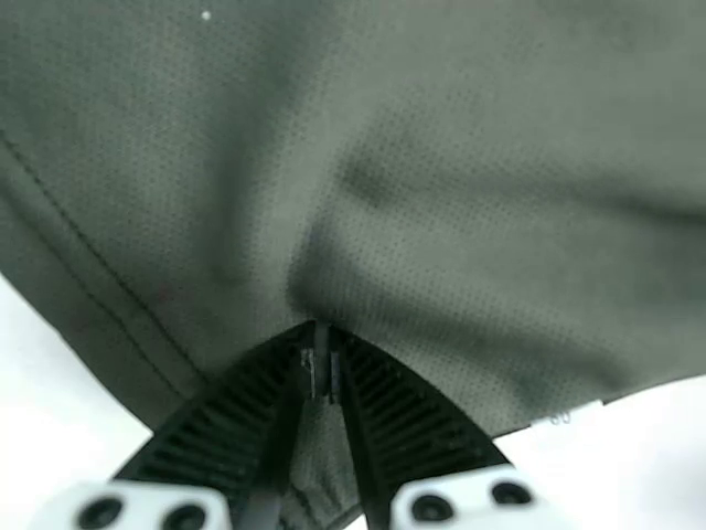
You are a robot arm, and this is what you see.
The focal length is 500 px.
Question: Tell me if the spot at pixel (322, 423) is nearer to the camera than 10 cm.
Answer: No

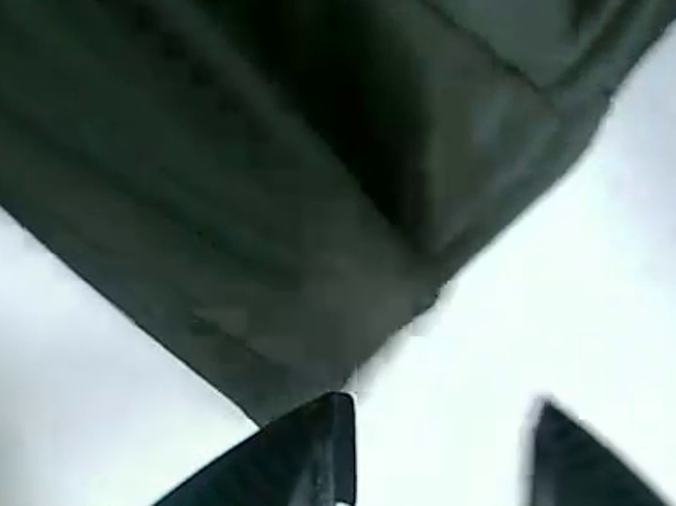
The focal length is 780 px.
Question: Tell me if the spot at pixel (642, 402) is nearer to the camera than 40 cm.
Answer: Yes

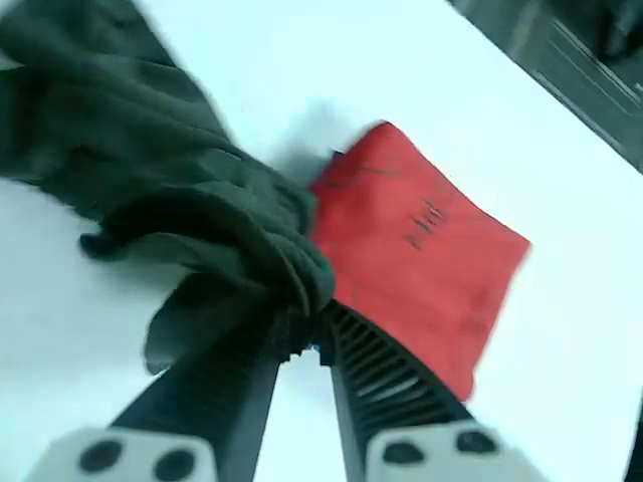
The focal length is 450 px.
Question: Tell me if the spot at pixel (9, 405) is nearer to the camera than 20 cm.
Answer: No

